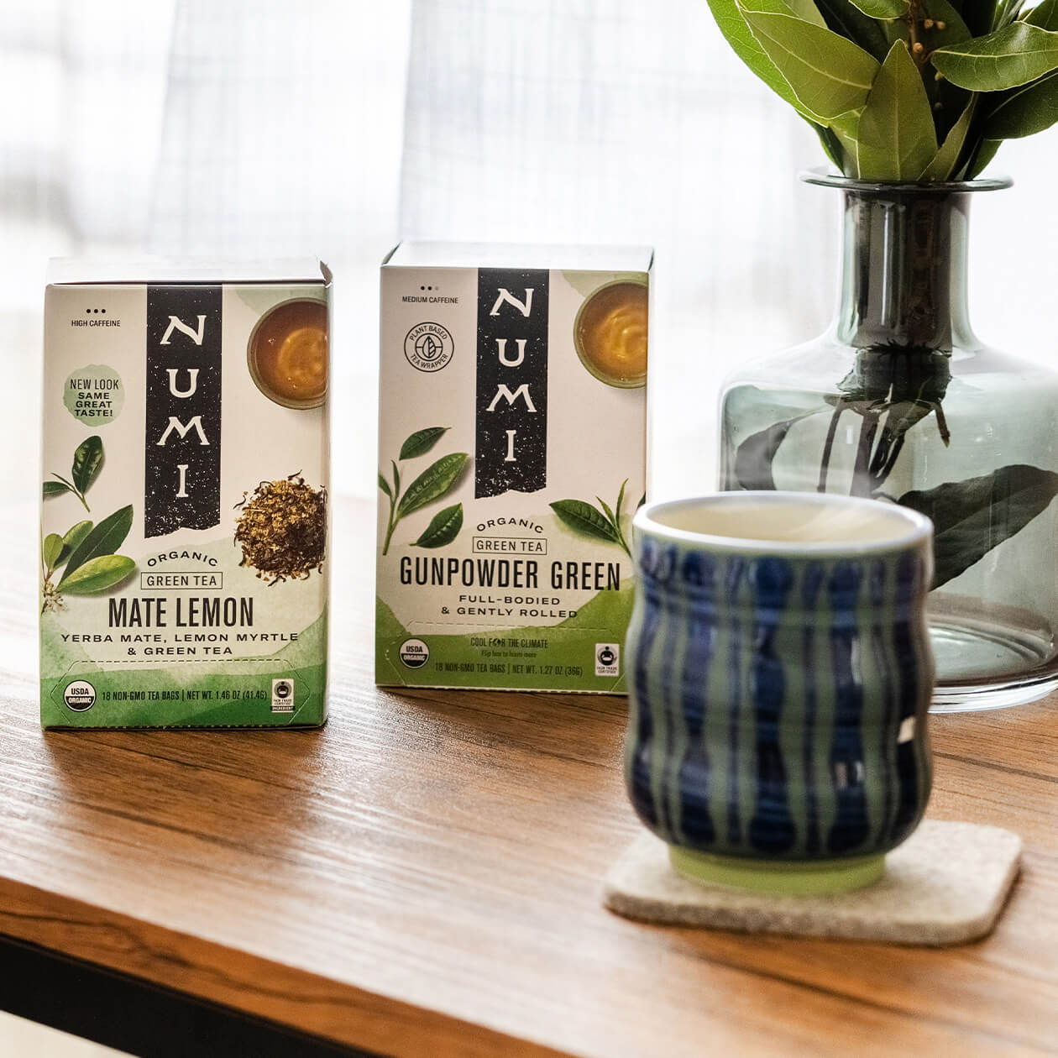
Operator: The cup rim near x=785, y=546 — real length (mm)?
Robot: 72
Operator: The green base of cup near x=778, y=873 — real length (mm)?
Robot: 51
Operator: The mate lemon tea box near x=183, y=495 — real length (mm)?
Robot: 140
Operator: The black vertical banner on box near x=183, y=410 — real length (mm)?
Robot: 73
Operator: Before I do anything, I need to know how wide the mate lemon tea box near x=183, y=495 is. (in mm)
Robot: 86
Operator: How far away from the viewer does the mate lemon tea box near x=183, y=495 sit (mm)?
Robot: 692
